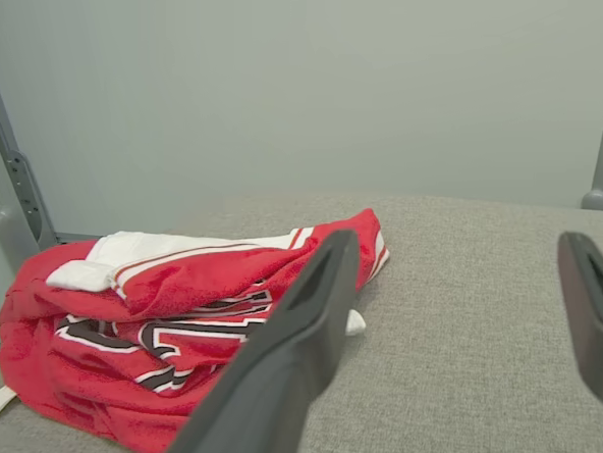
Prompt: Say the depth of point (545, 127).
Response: 66 centimetres

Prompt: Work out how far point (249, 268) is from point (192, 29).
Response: 59 centimetres

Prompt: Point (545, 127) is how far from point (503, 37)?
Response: 14 centimetres

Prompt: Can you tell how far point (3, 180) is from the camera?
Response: 77 centimetres

